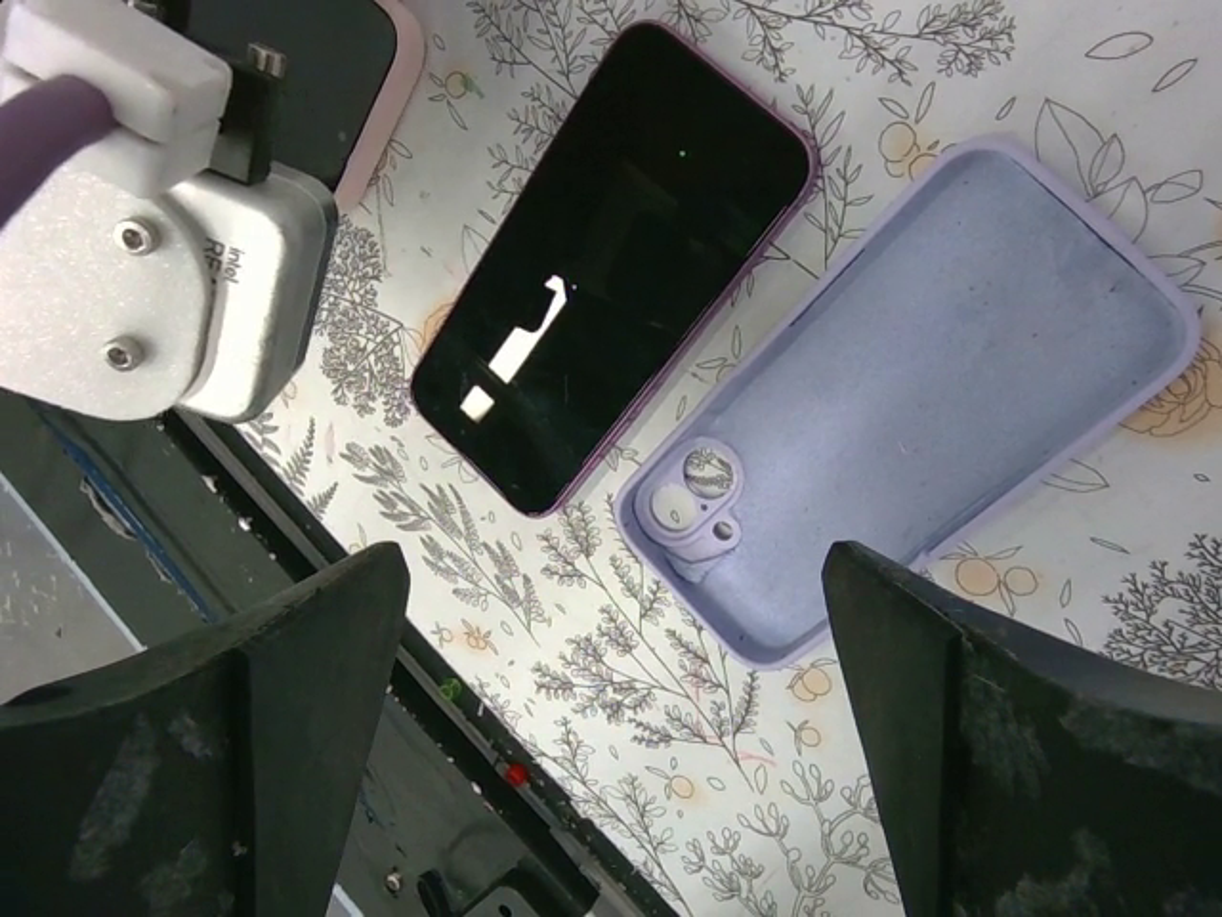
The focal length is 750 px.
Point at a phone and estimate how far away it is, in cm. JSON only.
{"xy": [669, 172], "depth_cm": 21.2}
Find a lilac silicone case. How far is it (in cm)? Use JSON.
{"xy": [995, 325], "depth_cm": 18.9}
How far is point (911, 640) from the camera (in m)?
0.106
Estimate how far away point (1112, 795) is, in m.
0.063
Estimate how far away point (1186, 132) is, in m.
0.167
